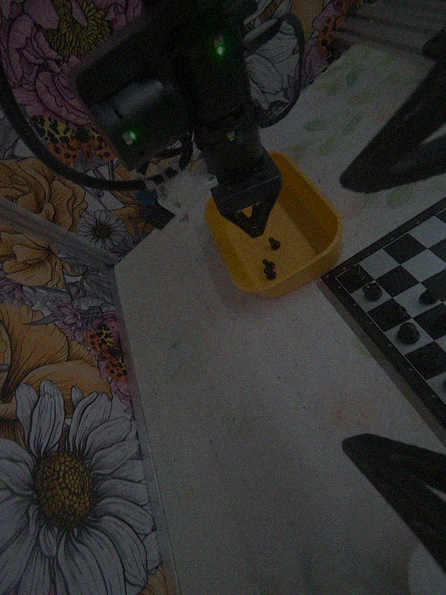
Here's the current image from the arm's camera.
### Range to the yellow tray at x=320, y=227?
Roughly 0.417 meters.

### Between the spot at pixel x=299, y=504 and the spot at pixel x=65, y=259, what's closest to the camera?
The spot at pixel x=299, y=504.

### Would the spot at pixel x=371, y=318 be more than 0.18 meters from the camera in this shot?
Yes.

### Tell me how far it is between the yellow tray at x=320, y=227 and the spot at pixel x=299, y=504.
Roughly 0.393 meters.

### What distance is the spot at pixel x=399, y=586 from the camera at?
Roughly 0.238 meters.

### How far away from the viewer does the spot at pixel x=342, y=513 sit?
Roughly 0.280 meters.

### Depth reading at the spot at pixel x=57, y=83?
Roughly 0.470 meters.

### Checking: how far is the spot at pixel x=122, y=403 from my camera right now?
Roughly 0.516 meters.

